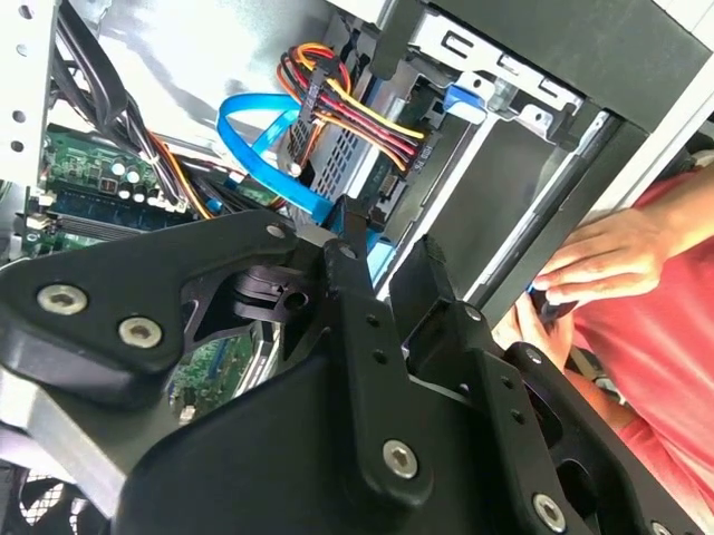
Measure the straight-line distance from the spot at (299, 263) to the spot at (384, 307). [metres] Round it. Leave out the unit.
0.03

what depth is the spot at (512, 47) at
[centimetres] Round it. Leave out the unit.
15

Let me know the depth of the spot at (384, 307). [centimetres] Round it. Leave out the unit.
10

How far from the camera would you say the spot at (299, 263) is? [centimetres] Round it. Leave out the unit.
11

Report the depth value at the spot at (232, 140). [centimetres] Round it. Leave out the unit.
16

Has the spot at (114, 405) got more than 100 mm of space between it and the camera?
No

